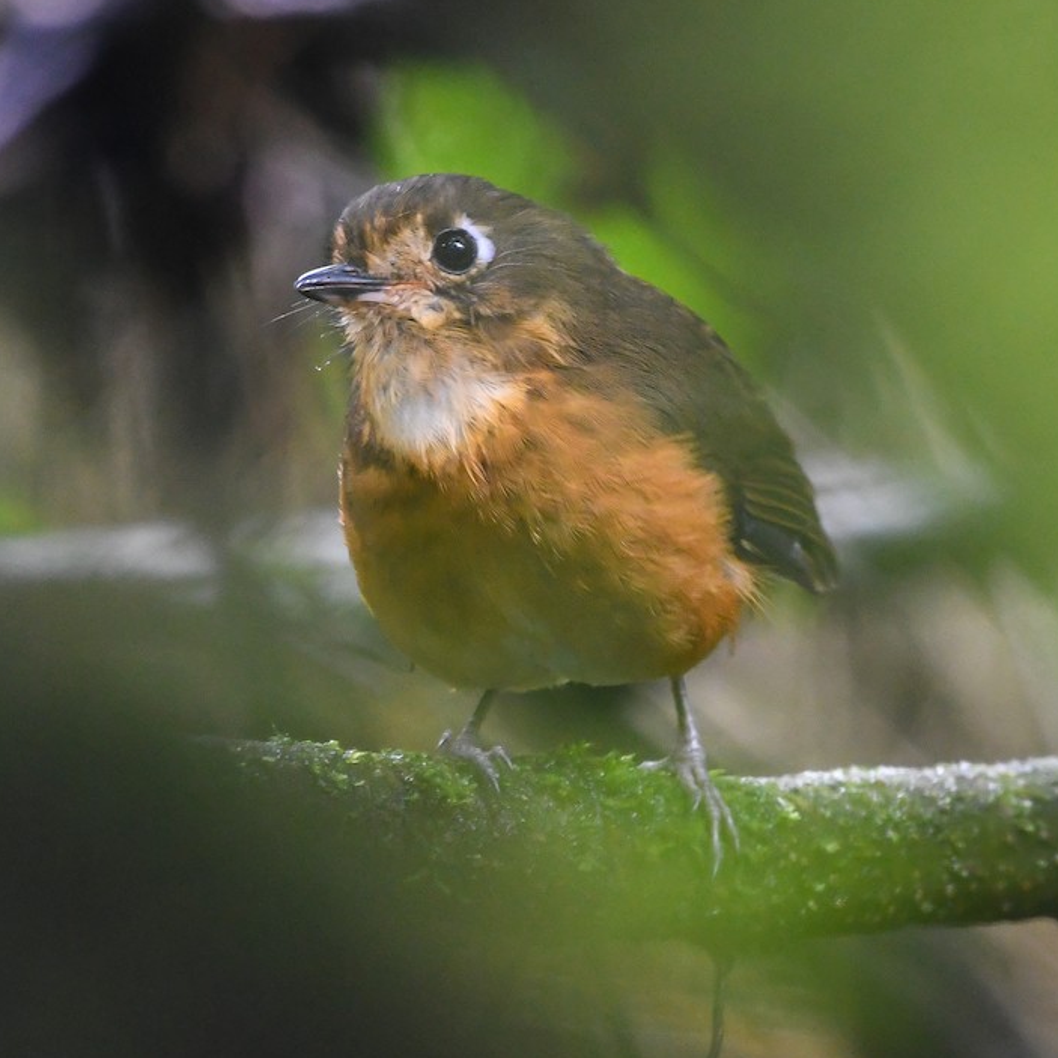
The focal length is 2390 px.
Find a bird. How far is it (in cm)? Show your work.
Location: (548, 461)
Endpoints: (375, 190), (738, 840)
Size in the image = sqrt((738 - 375)^2 + (840 - 190)^2) = 744 px
Actual size ≈ 9.7 cm
Distance = focal length * actual size / size in the image = 2390 * 9.7 / 744 = 31.2 cm
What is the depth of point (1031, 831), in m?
0.331
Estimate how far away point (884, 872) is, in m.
0.316
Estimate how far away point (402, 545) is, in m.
0.306
